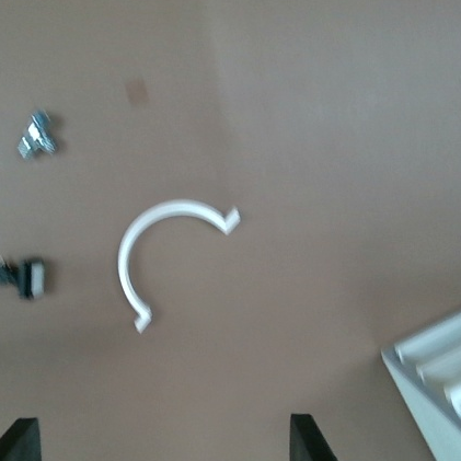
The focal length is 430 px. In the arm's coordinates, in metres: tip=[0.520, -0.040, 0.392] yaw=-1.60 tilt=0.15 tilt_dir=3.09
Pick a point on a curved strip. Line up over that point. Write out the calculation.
Curved strip: at (180, 207)
Going straight down, the gripper lands at: (187, 240)
Error right in the image ≈ -0.007 m
Error up in the image ≈ 0.044 m
Image right, in the arm's axes = (cos(yaw), sin(yaw)) = (cos(-1.60), sin(-1.60)) = (-0.029, -1.000)
Image up, in the arm's axes = (-sin(yaw), cos(yaw)) = (1.000, -0.029)
Move = error right × image right + error up × image up = -0.007 × (-0.029, -1.000) + 0.044 × (1.000, -0.029) = (0.044, 0.006) m
New position = tip + move = (0.520, -0.040) + (0.044, 0.006) = (0.564, -0.034) m
Length of the move = √(0.044² + 0.006²) = 0.044 m
Already lined up (within 0.02 m)? 0.044 ≥ 0.02, so no
